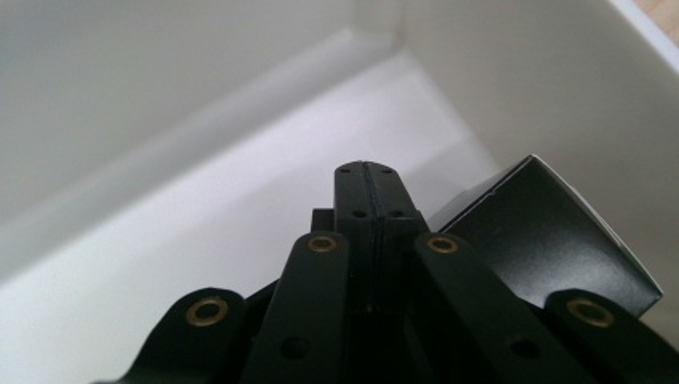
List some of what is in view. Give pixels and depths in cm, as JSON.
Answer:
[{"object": "box", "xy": [543, 240], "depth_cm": 10.3}]

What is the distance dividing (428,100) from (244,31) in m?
0.084

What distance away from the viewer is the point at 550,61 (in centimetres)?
10.0

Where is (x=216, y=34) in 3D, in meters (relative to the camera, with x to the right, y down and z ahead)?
(-0.046, -0.059, 0.128)

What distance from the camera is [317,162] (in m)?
0.156

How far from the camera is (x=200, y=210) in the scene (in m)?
0.154

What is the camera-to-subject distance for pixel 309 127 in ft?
0.523

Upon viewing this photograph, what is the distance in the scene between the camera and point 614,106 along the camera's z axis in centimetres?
9.0

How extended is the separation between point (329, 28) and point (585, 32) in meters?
0.103

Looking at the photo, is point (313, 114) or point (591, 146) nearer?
point (591, 146)

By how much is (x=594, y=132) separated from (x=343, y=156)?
0.092 meters

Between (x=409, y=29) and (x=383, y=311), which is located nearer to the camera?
(x=383, y=311)

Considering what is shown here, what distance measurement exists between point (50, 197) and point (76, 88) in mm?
66

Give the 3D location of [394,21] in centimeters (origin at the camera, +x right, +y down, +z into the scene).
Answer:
(2.4, -7.6, 15.4)

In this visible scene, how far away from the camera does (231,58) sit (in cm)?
14.2

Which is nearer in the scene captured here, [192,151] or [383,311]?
[383,311]

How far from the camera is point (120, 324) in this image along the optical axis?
0.479 feet

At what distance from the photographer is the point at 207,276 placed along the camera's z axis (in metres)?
0.148
